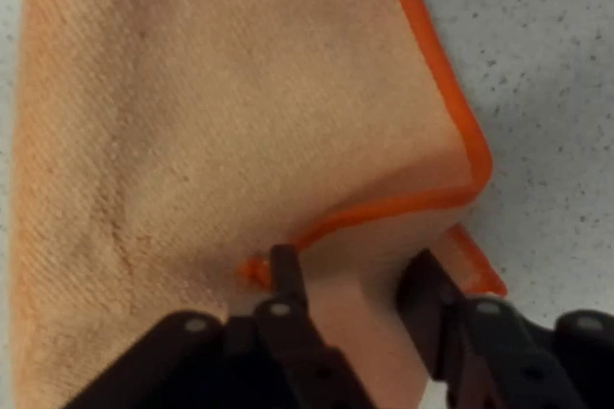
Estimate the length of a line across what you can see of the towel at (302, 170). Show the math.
Physical size ≈ 15.3 cm
Edges: (12, 180), (490, 165)
Apparent size = √((490 − 12)² + (180 − 165)²) = 478 px
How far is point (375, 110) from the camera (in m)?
0.177
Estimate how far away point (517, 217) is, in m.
0.218
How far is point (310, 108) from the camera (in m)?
0.170
